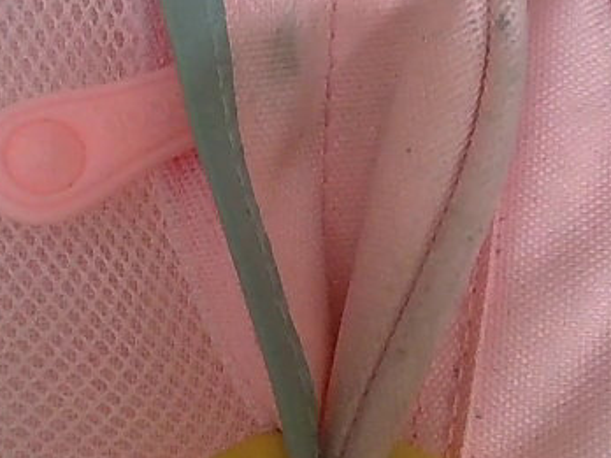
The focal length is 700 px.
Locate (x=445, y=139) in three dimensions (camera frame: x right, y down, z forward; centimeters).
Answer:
(1.8, -1.1, 8.9)

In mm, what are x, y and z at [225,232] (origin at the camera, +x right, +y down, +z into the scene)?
(-11, 0, 95)

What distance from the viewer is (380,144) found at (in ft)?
0.308

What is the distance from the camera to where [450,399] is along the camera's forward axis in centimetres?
9.6

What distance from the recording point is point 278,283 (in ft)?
0.309

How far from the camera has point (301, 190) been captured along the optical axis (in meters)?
0.098

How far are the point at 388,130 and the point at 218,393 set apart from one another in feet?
0.150

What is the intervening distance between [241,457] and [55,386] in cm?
3.3

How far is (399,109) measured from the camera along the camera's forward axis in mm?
92

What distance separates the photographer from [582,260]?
0.097m

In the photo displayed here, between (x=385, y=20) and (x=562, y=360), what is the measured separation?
0.053m

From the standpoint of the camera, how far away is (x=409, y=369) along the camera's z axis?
8.2 centimetres

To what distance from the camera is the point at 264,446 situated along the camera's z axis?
0.087 m

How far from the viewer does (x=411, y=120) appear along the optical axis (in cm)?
9.1

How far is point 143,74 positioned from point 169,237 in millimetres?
24

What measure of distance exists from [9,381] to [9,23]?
0.052m

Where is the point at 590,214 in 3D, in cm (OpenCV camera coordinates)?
(4.1, -0.2, 9.9)

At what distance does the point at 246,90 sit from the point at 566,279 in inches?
2.04
